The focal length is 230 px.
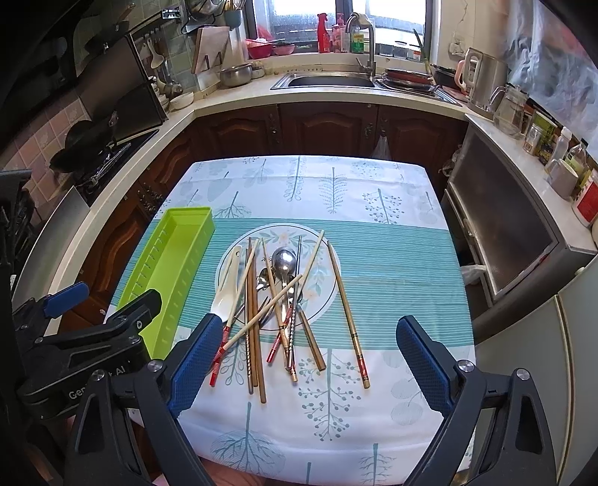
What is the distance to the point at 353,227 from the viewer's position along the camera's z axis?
410mm

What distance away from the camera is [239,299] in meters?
0.34

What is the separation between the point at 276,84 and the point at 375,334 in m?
0.98

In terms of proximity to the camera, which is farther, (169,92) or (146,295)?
(169,92)

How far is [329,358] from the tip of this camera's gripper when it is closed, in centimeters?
18.3

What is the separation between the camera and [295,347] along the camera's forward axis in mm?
294

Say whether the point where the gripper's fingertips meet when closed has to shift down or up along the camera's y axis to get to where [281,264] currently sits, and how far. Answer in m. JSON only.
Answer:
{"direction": "up", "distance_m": 0.025}

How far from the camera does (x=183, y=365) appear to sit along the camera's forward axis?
0.243 feet

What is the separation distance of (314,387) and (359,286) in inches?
6.35

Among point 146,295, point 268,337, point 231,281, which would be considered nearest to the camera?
point 146,295

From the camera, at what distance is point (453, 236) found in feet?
2.73

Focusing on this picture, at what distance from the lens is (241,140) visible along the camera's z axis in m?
0.82

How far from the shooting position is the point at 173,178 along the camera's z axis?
0.69m

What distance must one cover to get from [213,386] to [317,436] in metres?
0.15

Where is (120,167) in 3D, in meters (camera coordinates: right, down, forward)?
(-0.563, -0.268, 0.475)

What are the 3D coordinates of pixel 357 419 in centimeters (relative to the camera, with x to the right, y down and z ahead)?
(6.1, 20.2, 23.2)

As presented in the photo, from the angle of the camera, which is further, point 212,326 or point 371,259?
point 371,259

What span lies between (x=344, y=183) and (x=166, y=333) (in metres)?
0.45

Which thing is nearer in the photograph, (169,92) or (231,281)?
(231,281)

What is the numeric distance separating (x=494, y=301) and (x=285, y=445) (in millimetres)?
682

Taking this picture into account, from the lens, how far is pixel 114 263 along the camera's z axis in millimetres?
451

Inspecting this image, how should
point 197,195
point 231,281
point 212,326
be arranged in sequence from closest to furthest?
1. point 212,326
2. point 231,281
3. point 197,195

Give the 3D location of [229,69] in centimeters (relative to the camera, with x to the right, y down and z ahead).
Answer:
(-37.9, -89.9, 78.1)

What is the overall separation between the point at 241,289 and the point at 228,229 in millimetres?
150

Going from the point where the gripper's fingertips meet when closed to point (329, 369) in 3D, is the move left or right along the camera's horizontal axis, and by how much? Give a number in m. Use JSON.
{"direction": "right", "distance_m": 0.026}

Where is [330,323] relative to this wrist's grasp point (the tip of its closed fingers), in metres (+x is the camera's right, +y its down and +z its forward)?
(0.029, 0.055, 0.182)

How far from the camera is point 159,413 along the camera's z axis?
49 mm
